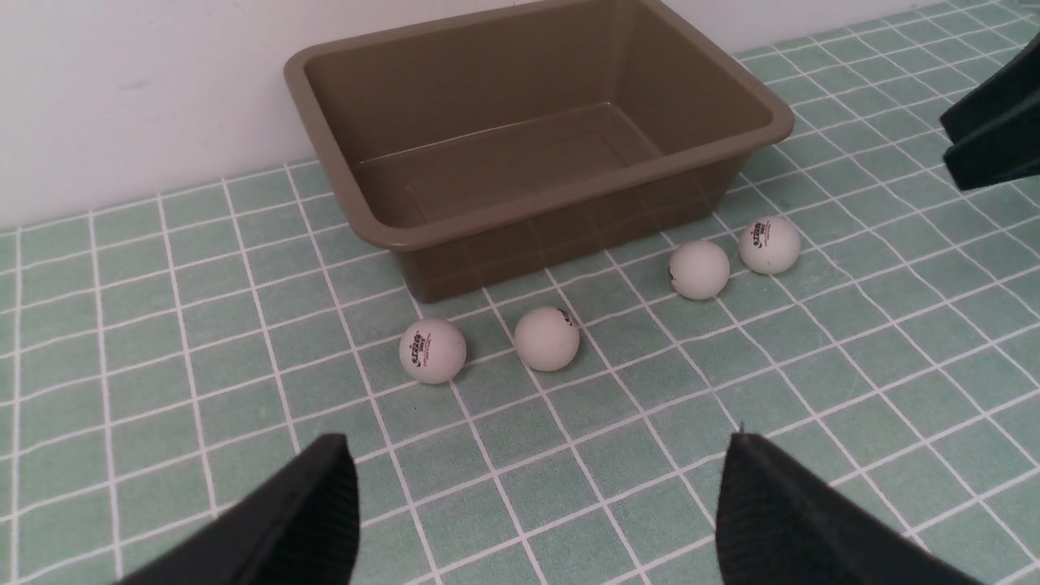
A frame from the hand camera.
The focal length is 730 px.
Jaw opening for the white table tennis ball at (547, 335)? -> Roughly 3.9 cm.
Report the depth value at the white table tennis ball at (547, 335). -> Roughly 42.9 cm.
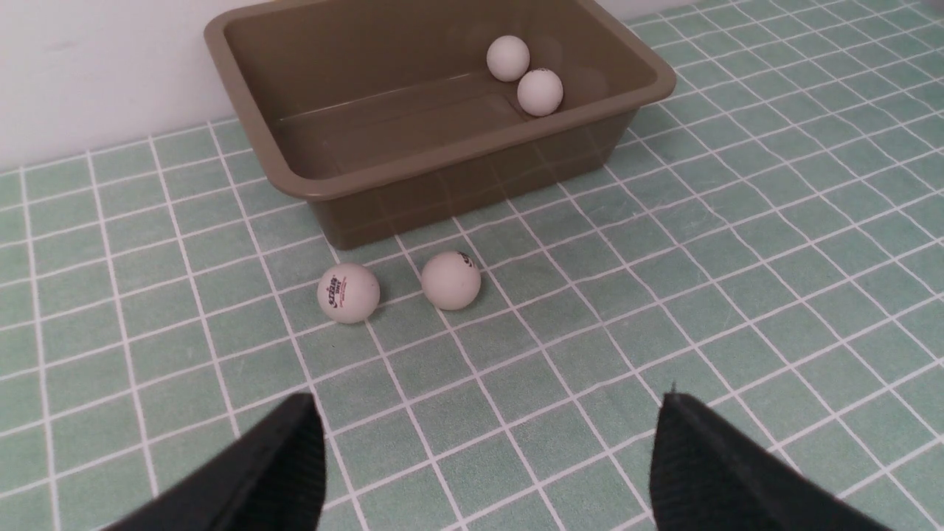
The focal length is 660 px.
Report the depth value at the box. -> Roughly 56.8 cm.
